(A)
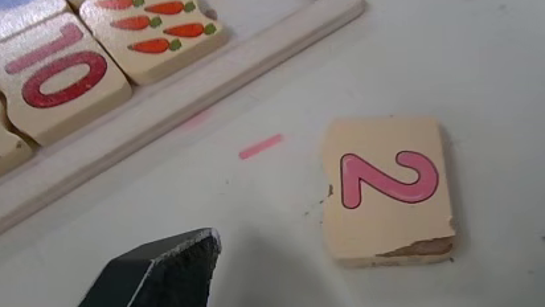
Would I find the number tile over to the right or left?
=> Right.
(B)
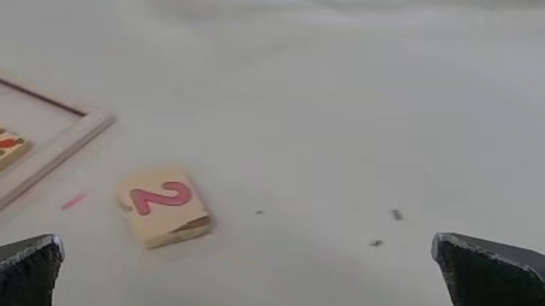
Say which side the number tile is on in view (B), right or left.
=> Left.
